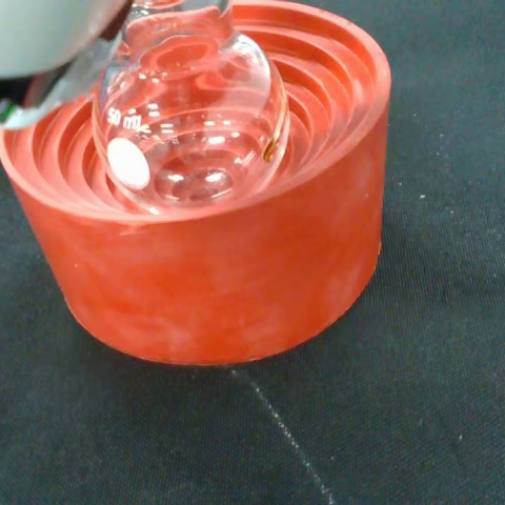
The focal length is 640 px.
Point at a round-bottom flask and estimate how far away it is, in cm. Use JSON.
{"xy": [192, 110], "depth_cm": 14.6}
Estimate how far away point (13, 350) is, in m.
0.169
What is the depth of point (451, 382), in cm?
14.3
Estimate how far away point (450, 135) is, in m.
0.204
